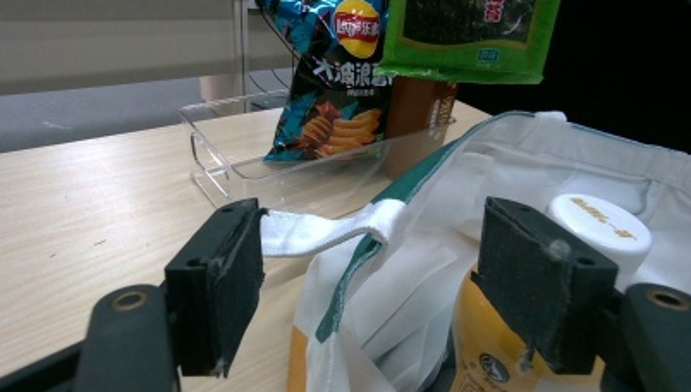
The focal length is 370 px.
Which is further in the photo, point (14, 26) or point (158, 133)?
point (14, 26)

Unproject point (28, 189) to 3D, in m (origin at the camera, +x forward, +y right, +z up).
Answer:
(0.359, -0.310, 0.006)

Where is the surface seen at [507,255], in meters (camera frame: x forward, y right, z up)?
(0.088, 0.038, -0.014)

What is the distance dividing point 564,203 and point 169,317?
0.396ft

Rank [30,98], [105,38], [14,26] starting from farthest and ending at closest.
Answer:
[30,98]
[105,38]
[14,26]

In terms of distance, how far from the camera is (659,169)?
0.894 ft

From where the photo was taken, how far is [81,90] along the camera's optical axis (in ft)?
6.838

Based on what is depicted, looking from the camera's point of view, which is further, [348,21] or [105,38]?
[105,38]

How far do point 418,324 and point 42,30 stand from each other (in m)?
1.545

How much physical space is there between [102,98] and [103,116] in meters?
0.238

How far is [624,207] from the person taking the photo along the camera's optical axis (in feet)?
0.935

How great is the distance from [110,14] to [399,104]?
137.0 cm

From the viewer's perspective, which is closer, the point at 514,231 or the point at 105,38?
the point at 514,231

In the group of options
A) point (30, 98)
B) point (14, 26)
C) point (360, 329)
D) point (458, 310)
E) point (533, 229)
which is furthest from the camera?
point (30, 98)

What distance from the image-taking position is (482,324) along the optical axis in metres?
0.141

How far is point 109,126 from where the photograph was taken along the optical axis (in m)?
1.808

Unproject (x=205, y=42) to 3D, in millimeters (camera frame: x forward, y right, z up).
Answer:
(1537, -581, 639)

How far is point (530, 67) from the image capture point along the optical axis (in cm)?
25.7

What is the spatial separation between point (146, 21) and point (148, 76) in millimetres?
208

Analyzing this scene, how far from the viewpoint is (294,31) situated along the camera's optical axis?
1.177ft

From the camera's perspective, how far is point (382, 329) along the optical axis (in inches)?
10.49

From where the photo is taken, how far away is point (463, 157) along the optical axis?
0.266 metres

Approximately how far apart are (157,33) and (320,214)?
4.601 feet
